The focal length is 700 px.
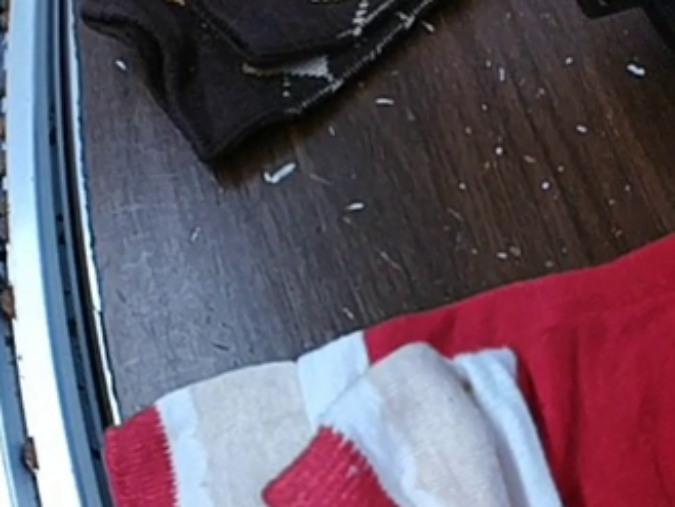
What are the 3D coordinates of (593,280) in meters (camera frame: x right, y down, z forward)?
(0.058, 0.006, 0.152)

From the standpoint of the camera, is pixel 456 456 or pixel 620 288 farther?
pixel 620 288

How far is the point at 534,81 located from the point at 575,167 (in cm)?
2.8

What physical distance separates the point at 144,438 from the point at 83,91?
104mm

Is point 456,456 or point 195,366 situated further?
point 195,366

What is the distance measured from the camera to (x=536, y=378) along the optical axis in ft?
0.46

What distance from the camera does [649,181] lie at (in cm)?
16.4

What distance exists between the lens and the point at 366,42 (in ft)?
0.59

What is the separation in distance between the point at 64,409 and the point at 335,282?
2.87 inches

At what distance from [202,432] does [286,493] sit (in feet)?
0.18

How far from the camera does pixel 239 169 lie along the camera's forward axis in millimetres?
177

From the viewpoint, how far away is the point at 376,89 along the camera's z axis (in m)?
0.18

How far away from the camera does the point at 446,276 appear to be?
16.0 centimetres

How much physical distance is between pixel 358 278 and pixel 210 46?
0.08 m

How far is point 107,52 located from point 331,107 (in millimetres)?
74

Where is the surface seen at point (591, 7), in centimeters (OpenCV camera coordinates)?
(4.9, -4.9, 12.6)

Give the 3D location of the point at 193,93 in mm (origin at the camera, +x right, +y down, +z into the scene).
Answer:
(-38, -41, 176)

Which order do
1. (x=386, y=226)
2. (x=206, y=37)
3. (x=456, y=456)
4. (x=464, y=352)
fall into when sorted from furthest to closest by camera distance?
(x=206, y=37) > (x=386, y=226) > (x=464, y=352) > (x=456, y=456)

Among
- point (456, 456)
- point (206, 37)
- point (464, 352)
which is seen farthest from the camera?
point (206, 37)

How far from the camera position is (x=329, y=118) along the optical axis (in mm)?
180

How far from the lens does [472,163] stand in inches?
6.72

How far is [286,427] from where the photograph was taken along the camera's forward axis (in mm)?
144
